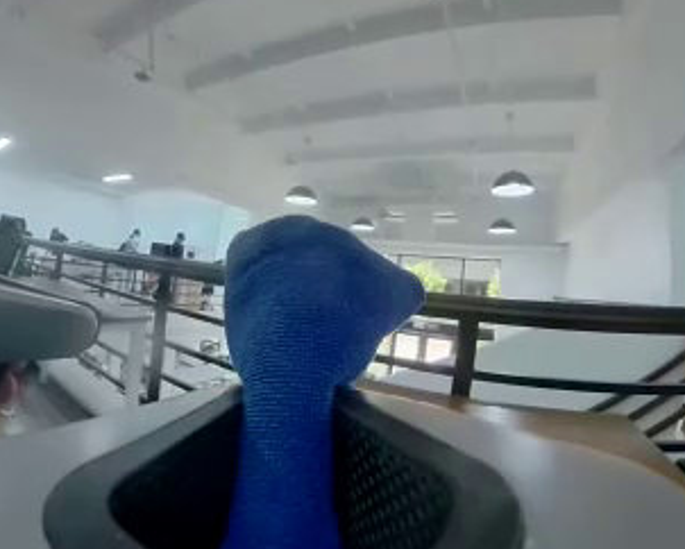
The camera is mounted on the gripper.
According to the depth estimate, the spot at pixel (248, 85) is 410 centimetres from the camera.
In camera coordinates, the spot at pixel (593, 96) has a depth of 350 centimetres.
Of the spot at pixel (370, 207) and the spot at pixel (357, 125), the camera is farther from the spot at pixel (370, 207).
